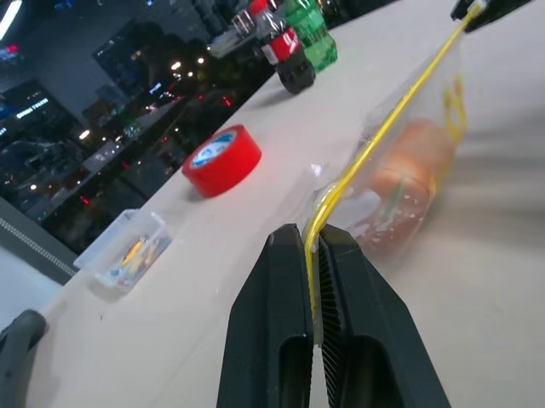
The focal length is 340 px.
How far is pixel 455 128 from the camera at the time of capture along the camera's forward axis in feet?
0.671

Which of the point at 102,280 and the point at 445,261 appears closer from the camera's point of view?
the point at 445,261

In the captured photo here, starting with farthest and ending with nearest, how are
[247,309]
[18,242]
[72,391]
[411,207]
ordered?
1. [18,242]
2. [72,391]
3. [411,207]
4. [247,309]

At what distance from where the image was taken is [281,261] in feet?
0.244

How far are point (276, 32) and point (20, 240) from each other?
617 millimetres

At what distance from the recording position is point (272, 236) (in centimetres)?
8.4

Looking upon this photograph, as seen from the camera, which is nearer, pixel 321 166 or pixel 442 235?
pixel 442 235

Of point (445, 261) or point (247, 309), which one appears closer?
point (247, 309)

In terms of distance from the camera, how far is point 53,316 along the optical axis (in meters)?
0.457

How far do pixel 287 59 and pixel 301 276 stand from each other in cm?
51.6

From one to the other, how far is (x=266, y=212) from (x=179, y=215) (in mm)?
184

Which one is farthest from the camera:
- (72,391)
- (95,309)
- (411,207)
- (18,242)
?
(18,242)

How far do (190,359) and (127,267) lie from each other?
20.4 centimetres

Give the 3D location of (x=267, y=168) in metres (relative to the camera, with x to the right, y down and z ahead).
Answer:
(-0.005, -0.048, 0.428)

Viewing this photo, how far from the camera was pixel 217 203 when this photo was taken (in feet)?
1.432

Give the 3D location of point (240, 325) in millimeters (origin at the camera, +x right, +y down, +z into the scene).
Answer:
(-6, 23, 64)

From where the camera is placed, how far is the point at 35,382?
1.161 ft

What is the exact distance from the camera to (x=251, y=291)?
71 millimetres

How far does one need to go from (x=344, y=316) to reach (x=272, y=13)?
54.7 cm

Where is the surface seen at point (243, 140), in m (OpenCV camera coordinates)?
(-0.038, -0.087, 0.443)

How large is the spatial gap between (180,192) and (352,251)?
496 mm

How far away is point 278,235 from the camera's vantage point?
0.084m

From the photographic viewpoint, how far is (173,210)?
0.503 m
